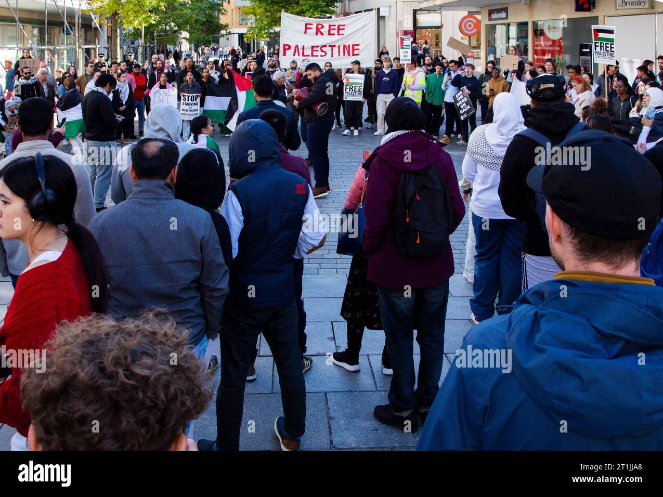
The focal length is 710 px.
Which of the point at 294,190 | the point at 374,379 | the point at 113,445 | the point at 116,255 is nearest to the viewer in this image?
the point at 113,445

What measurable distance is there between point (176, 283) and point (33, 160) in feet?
2.51

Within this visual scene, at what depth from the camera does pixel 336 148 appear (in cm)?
1625

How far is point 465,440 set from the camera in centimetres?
158

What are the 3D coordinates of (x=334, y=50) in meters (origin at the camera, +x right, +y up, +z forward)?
(0.08, 5.10, 18.41)

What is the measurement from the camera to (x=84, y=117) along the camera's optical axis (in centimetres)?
1038

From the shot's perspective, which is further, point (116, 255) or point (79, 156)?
point (79, 156)

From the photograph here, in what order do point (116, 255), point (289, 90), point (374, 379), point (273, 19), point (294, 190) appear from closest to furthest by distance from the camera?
1. point (116, 255)
2. point (294, 190)
3. point (374, 379)
4. point (289, 90)
5. point (273, 19)

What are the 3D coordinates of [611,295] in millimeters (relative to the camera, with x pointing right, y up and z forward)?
(574, -96, 1467)

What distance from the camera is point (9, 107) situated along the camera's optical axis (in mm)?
12583

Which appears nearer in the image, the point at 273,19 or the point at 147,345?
the point at 147,345

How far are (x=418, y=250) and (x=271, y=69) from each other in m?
23.7

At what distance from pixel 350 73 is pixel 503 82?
497 centimetres

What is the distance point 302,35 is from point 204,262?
16.3 meters

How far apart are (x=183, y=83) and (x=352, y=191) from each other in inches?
475

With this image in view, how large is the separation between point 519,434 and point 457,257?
6622 mm

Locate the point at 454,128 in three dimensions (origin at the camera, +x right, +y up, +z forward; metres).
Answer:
(3.34, 3.28, 19.44)

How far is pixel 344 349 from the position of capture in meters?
5.49

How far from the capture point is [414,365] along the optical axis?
486cm

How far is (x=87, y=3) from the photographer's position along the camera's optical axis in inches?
1177

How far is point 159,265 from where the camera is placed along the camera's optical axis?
3.05 m

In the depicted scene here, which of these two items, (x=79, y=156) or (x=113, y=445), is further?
(x=79, y=156)

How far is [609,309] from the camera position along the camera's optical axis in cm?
144
